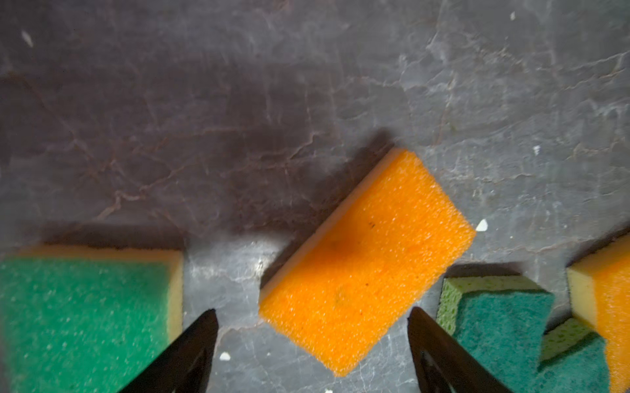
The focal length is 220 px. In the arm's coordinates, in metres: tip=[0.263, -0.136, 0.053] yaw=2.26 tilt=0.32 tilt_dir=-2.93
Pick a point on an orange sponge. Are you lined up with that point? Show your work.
Orange sponge: at (368, 259)
Going straight down, the gripper lands at: (302, 283)
Gap right in the picture: about 0.038 m
Gap up in the picture: about 0.010 m
Picture right, in the arm's axes = (cos(yaw), sin(yaw)) = (cos(2.26), sin(2.26)) = (-0.636, 0.772)
Picture up, in the arm's axes = (-sin(yaw), cos(yaw)) = (-0.772, -0.636)
Move = gap right * picture right + gap up * picture up = 0.038 * (-0.636, 0.772) + 0.010 * (-0.772, -0.636) = (-0.032, 0.023) m
Target = tip + move = (0.263, -0.136) + (-0.032, 0.023) = (0.231, -0.113) m
Distance to move = sqrt((-0.032)^2 + 0.023^2) = 0.039 m
Lined up (within 0.02 m)? 0.039 >= 0.02, so no
